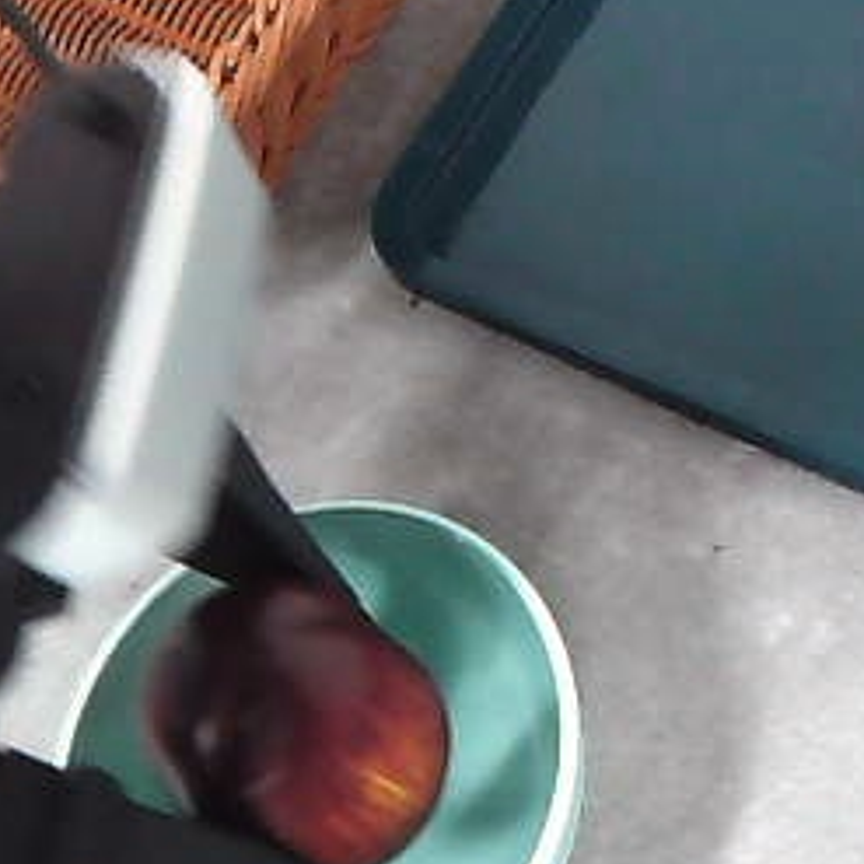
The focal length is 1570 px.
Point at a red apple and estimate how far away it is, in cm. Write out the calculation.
Pixel: (295, 725)
Opposite edges: (161, 651), (437, 786)
Apparent span = sqrt((437 - 161)^2 + (786 - 651)^2) = 307 px
Real span: about 5.9 cm
Distance = focal length * real span / apparent span = 1570 * 5.9 / 307 = 30.2 cm
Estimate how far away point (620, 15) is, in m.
0.457
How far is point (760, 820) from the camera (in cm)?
35.9
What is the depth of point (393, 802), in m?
0.294
